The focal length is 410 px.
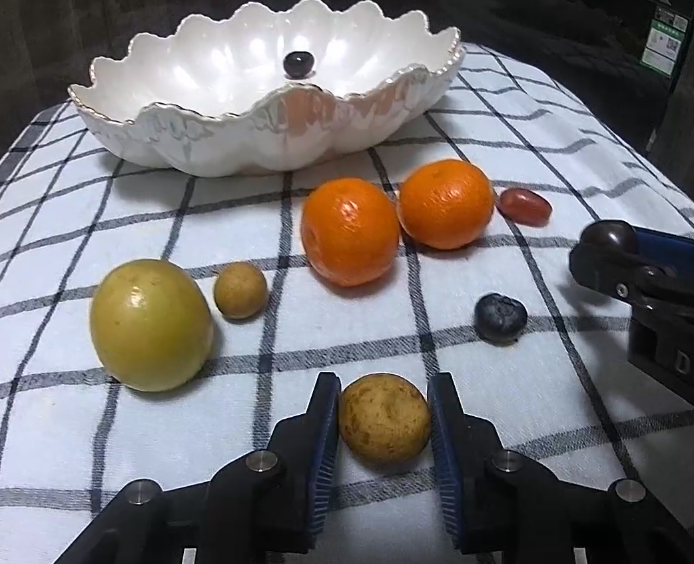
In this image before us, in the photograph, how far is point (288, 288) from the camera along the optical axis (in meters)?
0.179

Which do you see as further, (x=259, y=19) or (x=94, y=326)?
(x=259, y=19)

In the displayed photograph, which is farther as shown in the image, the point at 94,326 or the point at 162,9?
the point at 162,9

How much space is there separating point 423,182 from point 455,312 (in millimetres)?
61

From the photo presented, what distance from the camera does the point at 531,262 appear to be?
0.187 m

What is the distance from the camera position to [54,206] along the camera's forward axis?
0.228 metres

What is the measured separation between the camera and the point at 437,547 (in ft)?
0.341

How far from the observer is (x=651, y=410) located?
0.127m

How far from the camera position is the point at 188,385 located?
0.145 metres

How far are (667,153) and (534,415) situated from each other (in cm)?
49.1

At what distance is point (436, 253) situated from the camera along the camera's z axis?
193 mm

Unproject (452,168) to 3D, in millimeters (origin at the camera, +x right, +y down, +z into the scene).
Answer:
(49, -53, 182)

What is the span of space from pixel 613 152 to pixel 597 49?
273 mm

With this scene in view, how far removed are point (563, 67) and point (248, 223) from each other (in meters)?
0.490

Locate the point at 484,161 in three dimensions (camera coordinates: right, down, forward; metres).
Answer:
(0.090, -0.080, 0.251)

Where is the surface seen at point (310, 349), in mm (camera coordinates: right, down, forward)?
(-14, 26, 157)

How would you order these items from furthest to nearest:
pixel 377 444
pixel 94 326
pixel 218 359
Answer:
pixel 218 359 → pixel 94 326 → pixel 377 444

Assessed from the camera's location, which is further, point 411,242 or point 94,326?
point 411,242

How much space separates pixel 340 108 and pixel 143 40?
0.256 m

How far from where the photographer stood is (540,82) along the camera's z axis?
35.0 centimetres

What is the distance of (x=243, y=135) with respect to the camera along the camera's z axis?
180mm

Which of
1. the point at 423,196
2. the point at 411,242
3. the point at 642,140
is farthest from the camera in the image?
the point at 642,140

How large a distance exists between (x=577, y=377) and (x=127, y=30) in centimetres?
65.5
